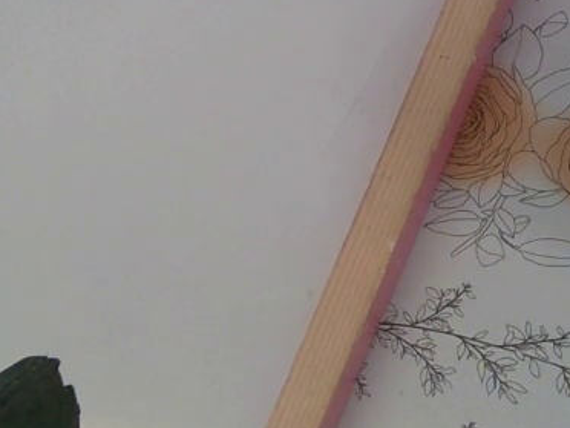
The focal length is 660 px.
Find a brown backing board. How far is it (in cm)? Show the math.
Location: (299, 424)
Edges: (387, 140), (442, 163)
Apparent span = sqrt((442 - 387)**2 + (163 - 140)**2) = 60 px
Actual span ~ 1.9 cm
Depth = focal length * actual span / apparent span = 660 * 1.9 / 60 = 20.9 cm
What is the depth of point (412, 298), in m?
0.206
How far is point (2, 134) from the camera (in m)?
0.273
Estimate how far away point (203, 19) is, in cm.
25.0
